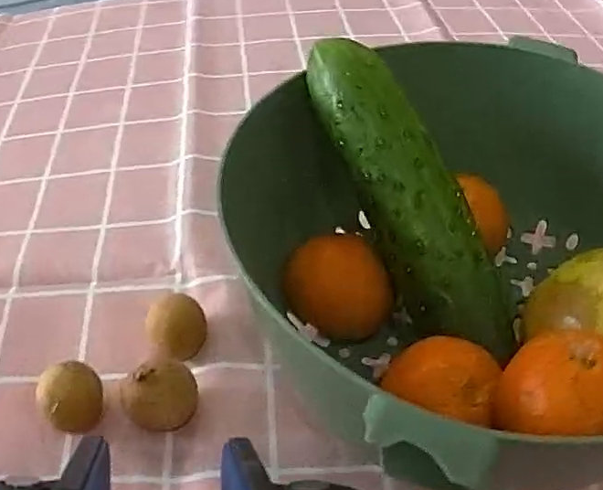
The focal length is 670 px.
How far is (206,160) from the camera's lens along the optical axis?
1.184 feet

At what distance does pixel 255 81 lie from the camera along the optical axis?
427 mm

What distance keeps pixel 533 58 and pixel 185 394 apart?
203mm

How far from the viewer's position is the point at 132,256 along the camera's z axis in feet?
1.02

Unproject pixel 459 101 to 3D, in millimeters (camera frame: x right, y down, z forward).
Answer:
(72, -63, 297)

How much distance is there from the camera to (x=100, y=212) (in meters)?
0.34

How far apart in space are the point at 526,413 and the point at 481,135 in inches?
6.21

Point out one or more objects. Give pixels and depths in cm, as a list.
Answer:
- green bowl (497, 442): 14.6 cm
- cucumber (407, 214): 23.8 cm

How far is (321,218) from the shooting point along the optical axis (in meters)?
0.29

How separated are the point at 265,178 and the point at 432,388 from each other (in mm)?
99

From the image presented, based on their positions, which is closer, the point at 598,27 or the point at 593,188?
the point at 593,188

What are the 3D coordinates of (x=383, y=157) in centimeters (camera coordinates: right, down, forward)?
(3.0, -3.1, 24.2)

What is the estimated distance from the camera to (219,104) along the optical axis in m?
0.41

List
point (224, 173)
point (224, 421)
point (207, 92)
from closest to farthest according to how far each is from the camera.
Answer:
point (224, 173), point (224, 421), point (207, 92)

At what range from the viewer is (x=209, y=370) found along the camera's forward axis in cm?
26.2

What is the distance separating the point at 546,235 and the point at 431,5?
0.28 metres

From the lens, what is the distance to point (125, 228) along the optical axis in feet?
1.07

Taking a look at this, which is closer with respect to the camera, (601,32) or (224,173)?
(224,173)
